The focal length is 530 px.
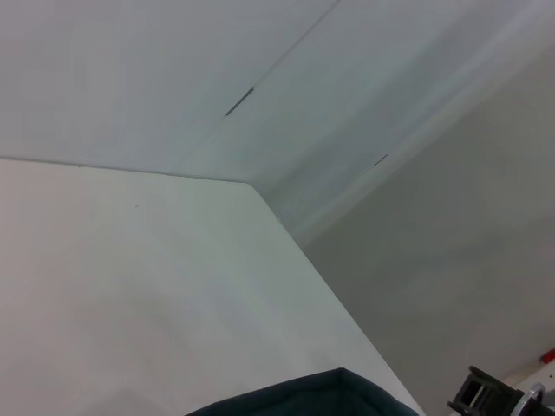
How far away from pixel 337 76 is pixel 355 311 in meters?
1.09

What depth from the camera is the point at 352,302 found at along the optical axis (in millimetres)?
1621

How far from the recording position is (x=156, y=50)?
409 mm

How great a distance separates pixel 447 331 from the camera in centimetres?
155.9

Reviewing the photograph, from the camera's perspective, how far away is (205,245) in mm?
588

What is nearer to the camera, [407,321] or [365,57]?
[365,57]

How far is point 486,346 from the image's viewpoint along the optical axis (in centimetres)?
154.1

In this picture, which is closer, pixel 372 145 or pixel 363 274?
pixel 372 145

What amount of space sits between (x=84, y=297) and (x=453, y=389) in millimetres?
1448

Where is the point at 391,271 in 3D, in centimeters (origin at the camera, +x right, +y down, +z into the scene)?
(35.7, 18.3, 157.9)

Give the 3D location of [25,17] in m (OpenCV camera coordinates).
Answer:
(-0.145, -0.113, 0.313)

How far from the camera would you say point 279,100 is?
2.027 ft

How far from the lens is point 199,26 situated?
1.355 ft

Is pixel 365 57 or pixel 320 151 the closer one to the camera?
pixel 365 57

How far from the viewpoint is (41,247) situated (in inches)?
15.49

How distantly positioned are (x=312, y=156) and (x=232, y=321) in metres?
0.42

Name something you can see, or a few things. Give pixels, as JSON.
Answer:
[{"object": "bag", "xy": [303, 401]}]

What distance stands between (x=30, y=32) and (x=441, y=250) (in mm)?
1384
